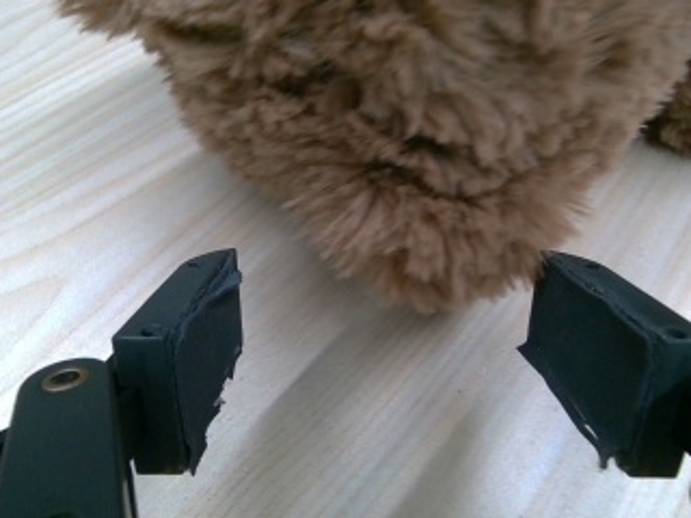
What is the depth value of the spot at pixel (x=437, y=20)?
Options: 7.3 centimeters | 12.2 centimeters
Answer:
7.3 centimeters
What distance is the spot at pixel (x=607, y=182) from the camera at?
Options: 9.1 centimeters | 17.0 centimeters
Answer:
17.0 centimeters
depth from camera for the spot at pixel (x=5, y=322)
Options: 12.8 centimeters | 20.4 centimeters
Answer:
12.8 centimeters
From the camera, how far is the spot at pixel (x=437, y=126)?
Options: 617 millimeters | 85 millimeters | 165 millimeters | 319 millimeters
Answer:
85 millimeters
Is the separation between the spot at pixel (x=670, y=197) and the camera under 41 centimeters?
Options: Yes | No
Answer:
Yes
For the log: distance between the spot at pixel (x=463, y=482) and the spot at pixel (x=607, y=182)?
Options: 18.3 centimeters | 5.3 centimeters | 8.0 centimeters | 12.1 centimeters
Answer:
12.1 centimeters
